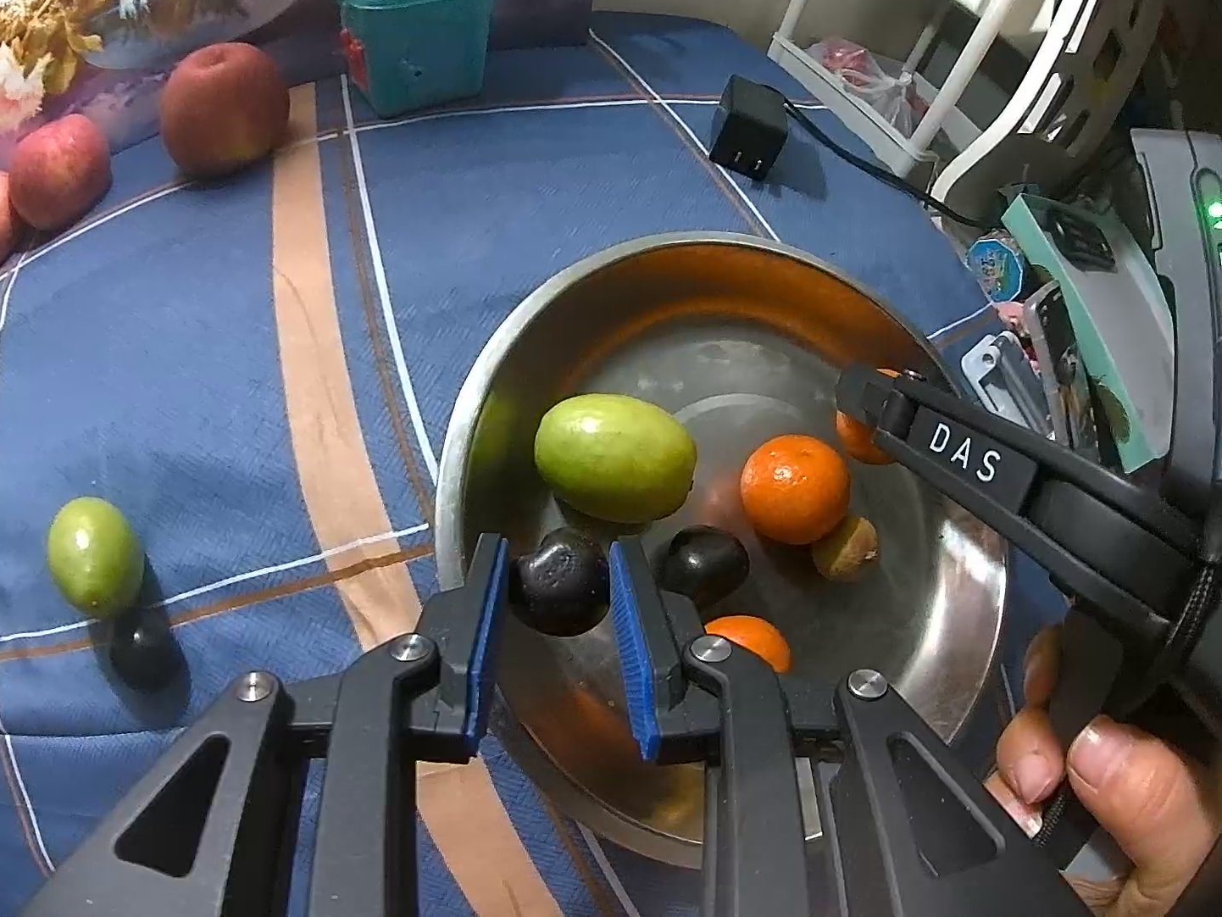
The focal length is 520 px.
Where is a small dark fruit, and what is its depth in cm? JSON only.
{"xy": [560, 586], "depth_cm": 11.3}
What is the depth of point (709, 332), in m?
0.210
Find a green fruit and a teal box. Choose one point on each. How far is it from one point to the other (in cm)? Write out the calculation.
Green fruit: pixel (612, 456), depth ≈ 14.7 cm
Teal box: pixel (414, 27), depth ≈ 21.2 cm
Gap in the image plane ≈ 23.3 cm
Depth gap = 21.2 - 14.7 = 6.5 cm
Straight-line distance = √(gap in the image plane² + depth gap²) = √(23.3² + 6.5²) = 24.2 cm
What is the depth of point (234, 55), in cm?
18.5
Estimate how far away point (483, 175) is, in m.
0.239
